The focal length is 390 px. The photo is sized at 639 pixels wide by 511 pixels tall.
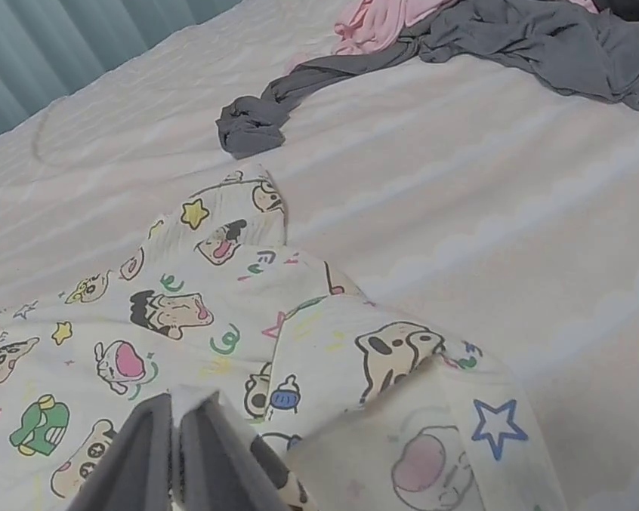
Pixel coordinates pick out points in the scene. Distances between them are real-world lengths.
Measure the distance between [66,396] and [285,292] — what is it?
0.542 ft

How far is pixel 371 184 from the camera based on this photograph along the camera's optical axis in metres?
0.310

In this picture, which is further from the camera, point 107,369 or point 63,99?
point 63,99

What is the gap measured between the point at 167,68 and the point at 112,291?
0.660 metres

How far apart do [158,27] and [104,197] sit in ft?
3.604

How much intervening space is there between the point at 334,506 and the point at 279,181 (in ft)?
0.812

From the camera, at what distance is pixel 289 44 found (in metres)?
0.568

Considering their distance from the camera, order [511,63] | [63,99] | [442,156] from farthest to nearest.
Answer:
[63,99]
[511,63]
[442,156]

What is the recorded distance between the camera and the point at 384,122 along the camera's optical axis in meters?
0.360

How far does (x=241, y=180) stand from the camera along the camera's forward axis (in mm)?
317

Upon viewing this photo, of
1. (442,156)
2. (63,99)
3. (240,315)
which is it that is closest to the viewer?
(240,315)

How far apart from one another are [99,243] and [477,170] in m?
0.342

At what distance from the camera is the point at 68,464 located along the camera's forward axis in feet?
0.617

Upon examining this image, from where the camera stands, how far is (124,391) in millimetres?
218

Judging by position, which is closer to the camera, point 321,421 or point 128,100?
point 321,421

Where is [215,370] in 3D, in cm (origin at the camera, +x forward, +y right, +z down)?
(21.6, -5.5, 6.7)

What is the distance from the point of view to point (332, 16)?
1.935ft

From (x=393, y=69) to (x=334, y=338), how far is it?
0.336 meters

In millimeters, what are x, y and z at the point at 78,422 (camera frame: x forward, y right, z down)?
(212, -144, 115)

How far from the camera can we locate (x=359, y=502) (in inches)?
6.54

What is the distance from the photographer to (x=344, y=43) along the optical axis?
17.68 inches

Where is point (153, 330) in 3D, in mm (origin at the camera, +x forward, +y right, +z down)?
(237, -103, 51)

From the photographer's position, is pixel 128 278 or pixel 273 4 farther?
pixel 273 4
